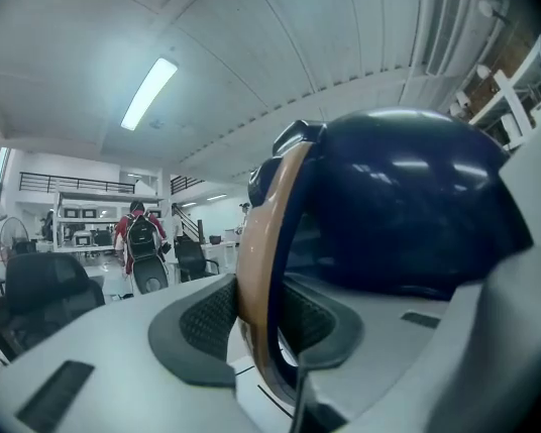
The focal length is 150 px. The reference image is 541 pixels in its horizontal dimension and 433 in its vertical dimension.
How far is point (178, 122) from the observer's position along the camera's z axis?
185.9 centimetres

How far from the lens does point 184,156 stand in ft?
9.862

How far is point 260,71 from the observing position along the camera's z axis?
1311 mm

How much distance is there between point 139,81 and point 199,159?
82.66 inches

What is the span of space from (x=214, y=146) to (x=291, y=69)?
2.009 m

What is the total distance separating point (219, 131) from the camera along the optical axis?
2.394m

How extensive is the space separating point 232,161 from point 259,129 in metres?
1.650

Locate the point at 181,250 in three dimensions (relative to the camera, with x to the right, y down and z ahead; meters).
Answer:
(-1.424, 0.582, 2.198)

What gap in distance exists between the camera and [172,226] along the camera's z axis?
2829mm

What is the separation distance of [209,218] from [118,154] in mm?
3994

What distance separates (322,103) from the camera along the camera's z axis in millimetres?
1855

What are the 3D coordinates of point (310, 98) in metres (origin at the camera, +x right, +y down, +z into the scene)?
(0.629, -1.712, 1.842)

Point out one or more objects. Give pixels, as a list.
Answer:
- blue dome (397,201)

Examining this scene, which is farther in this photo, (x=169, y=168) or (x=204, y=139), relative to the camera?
(x=169, y=168)

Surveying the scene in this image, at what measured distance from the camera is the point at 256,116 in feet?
7.136

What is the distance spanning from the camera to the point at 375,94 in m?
1.780

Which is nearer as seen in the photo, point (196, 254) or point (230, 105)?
point (230, 105)

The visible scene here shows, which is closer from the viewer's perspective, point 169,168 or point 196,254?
point 196,254
